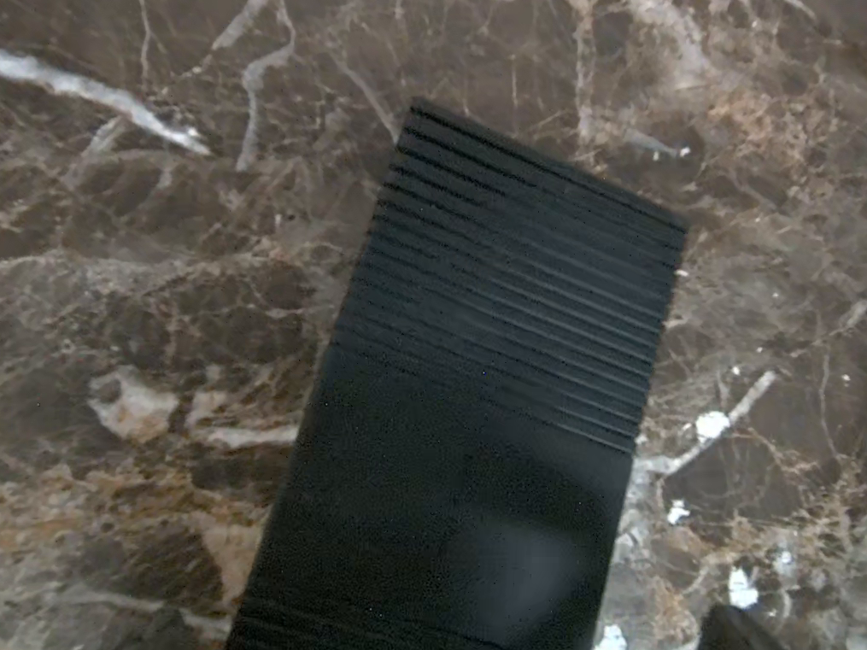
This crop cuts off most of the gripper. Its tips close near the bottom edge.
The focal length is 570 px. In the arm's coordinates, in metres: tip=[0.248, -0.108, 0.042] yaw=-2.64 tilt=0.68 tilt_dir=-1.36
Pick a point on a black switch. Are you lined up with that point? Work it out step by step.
Black switch: at (500, 337)
Spot straight below the gripper: (421, 625)
Offset right in the picture ≈ 0.016 m
Offset up in the picture ≈ 0.050 m
Picture right, in the arm's axes = (cos(yaw), sin(yaw)) = (cos(-2.64), sin(-2.64)) = (-0.877, -0.481)
Picture up, in the arm's axes = (-sin(yaw), cos(yaw)) = (0.481, -0.877)
Move = offset right * picture right + offset up * picture up = 0.016 * (-0.877, -0.481) + 0.050 * (0.481, -0.877) = (0.010, -0.052) m
Goal = tip + move = (0.248, -0.108) + (0.010, -0.052) = (0.258, -0.160) m
Distance to move = sqrt(0.010^2 + (-0.052)^2) = 0.053 m
Lined up (within 0.02 m)? 0.053 >= 0.02, so no
